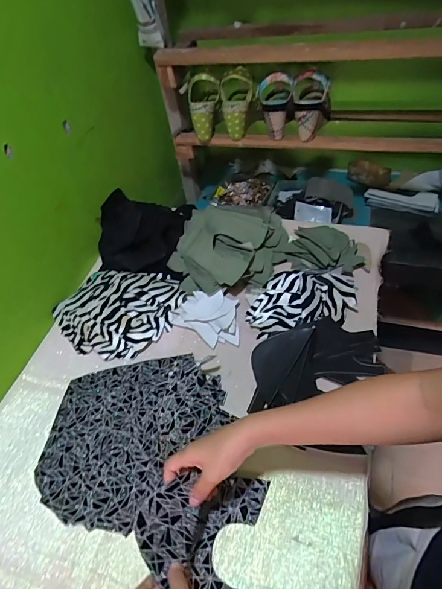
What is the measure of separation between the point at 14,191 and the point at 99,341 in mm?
292

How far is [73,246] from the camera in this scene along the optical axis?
0.780 metres

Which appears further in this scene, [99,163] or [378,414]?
[99,163]

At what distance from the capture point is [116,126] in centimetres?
92.4

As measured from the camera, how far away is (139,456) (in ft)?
1.773

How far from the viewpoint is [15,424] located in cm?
61.2

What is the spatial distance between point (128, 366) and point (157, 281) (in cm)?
19.4

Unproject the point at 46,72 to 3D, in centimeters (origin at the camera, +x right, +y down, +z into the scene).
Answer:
(-32.1, -41.0, 67.6)

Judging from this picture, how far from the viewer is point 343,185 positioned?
44.03 inches

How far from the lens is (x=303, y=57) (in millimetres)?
787

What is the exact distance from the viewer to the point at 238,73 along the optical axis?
2.896 feet

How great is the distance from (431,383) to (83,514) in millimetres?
466

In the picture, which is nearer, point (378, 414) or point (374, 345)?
point (378, 414)

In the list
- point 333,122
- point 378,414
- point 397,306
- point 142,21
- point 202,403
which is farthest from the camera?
point 397,306

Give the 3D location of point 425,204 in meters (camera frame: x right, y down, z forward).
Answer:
(0.570, -0.250, 1.024)

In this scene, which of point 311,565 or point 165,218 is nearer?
point 311,565

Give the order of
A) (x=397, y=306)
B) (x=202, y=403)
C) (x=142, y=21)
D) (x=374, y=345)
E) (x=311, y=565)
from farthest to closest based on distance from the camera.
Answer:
(x=397, y=306) → (x=142, y=21) → (x=374, y=345) → (x=202, y=403) → (x=311, y=565)

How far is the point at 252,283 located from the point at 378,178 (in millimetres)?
681

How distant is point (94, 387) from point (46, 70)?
1.910ft

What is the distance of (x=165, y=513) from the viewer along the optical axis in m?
0.439

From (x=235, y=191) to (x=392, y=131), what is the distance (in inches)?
18.34

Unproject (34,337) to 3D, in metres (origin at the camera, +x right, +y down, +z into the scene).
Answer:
(-0.350, 0.081, 0.688)

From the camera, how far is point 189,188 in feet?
3.902
